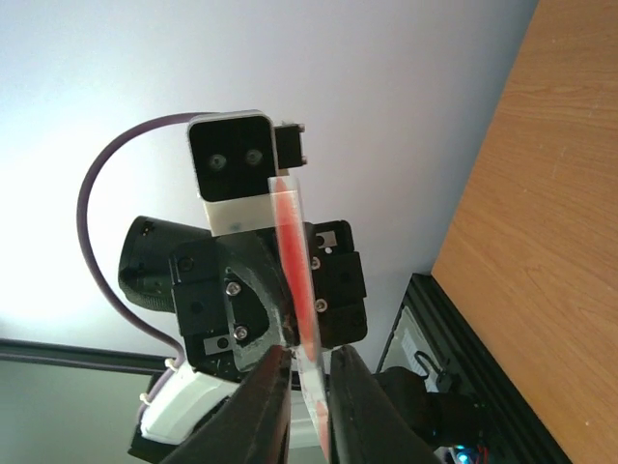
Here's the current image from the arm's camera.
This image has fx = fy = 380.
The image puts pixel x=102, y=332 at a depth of 76 cm.
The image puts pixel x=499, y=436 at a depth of 43 cm.
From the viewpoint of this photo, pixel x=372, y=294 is 77 cm away.
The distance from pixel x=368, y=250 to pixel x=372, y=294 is 10 cm.
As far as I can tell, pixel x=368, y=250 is 73 cm from the camera.
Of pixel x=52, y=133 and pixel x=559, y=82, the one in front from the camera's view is pixel x=559, y=82.
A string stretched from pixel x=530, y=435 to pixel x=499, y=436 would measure 4 cm.
